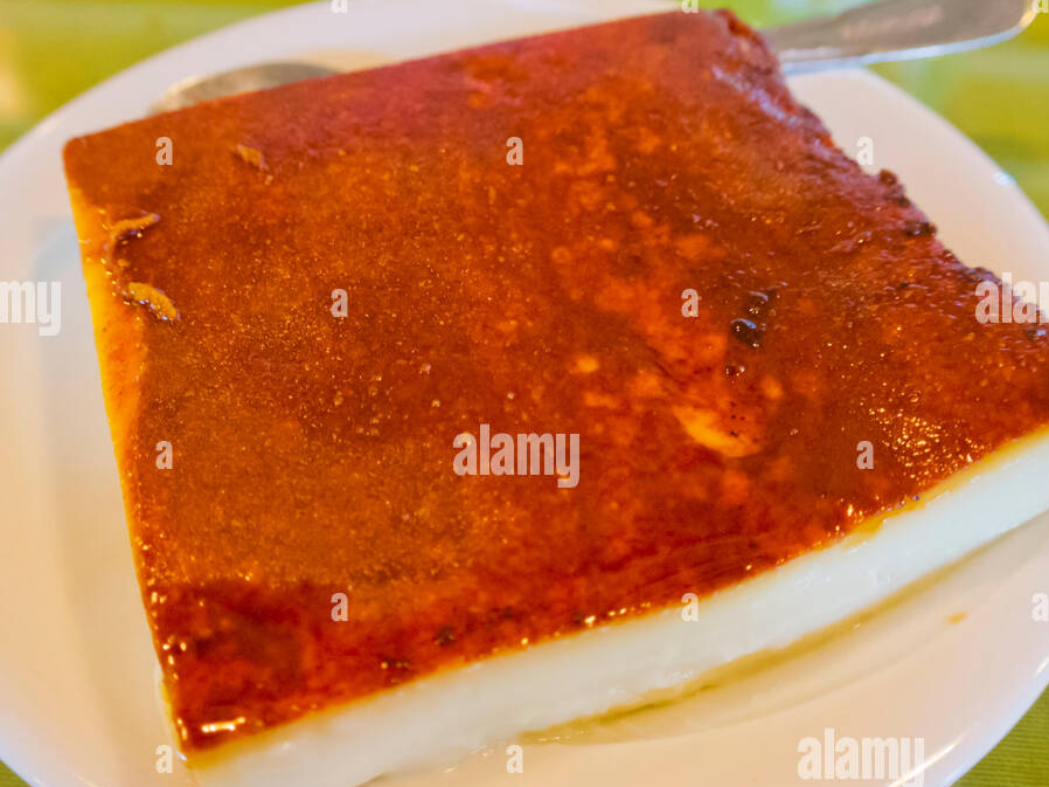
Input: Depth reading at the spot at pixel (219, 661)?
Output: 14.9 centimetres
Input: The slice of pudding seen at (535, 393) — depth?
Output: 16.7 centimetres
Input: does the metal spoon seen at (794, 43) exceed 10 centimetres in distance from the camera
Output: Yes
